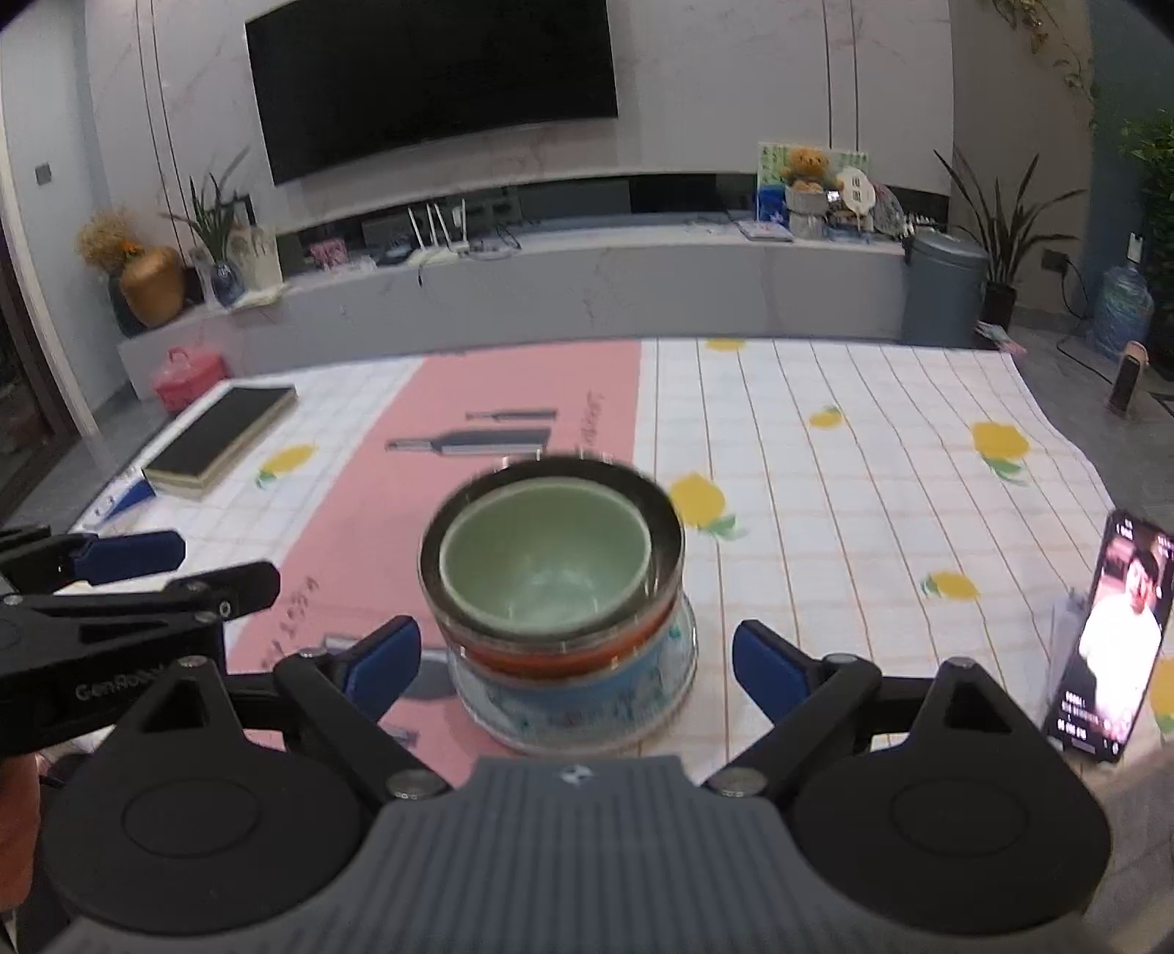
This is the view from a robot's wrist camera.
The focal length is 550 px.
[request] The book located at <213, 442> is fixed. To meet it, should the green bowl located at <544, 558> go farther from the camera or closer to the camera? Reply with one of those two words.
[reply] Farther.
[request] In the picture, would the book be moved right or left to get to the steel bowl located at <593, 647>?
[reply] Right.
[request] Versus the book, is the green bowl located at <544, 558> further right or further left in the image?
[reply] Right.
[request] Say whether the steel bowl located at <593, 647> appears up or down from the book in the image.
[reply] Down.
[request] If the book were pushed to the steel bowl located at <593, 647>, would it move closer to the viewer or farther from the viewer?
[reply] Closer.
